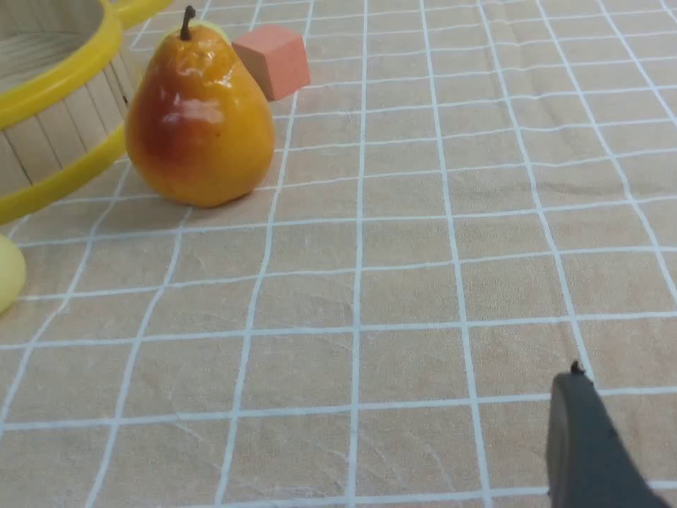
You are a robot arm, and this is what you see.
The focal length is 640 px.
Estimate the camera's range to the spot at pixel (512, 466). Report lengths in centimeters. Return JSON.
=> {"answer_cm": 22.6}
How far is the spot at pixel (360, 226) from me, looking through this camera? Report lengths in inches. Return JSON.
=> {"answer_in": 13.3}
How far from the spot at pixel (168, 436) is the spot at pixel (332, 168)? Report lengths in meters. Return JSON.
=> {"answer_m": 0.185}
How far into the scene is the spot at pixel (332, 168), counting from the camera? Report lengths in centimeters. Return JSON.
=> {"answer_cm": 38.1}
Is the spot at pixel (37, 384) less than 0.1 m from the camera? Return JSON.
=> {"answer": false}
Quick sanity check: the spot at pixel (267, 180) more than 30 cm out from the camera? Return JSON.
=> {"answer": true}
